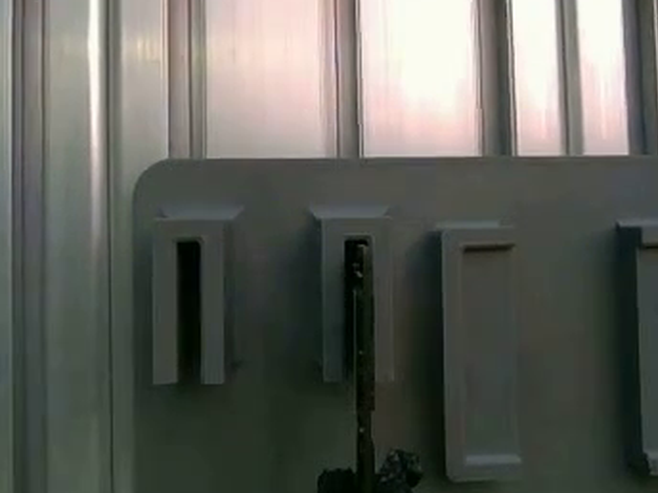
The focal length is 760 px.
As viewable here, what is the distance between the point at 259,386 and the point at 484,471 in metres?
0.06

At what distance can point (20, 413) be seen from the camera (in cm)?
18.8

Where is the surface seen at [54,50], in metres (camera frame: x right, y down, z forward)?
(-0.069, -0.049, 0.186)

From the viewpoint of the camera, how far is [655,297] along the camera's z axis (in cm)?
18.3

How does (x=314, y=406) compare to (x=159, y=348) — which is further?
(x=314, y=406)

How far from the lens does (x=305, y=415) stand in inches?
7.36

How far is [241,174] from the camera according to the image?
7.23 inches

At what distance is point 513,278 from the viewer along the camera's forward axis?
182 millimetres

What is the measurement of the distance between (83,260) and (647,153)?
0.482 feet

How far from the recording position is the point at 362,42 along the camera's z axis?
190mm

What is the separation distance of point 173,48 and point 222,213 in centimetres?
4.5

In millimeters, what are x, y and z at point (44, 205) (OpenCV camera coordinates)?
(-71, -10, 187)

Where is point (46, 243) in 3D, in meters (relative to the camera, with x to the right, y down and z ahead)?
(-0.070, -0.001, 0.187)

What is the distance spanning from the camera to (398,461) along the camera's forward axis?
0.17 metres

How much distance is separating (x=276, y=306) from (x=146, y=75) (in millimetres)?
66

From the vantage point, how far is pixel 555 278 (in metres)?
0.19

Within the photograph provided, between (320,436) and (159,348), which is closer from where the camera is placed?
(159,348)

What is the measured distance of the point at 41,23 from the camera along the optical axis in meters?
0.19

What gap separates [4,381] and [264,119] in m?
0.09

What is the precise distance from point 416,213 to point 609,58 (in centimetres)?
6.6

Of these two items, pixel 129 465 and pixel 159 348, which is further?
pixel 129 465
